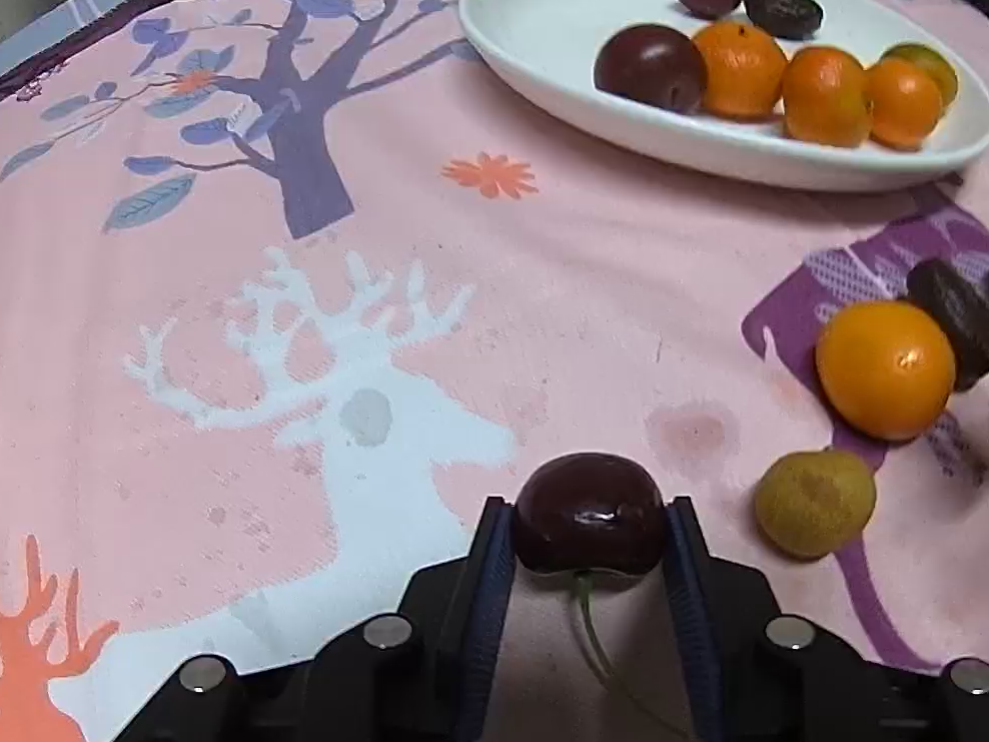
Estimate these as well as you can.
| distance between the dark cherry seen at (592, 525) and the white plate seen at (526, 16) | 26.3 centimetres |
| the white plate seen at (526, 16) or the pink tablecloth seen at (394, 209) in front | the pink tablecloth |
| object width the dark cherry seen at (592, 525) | 2.8 centimetres |
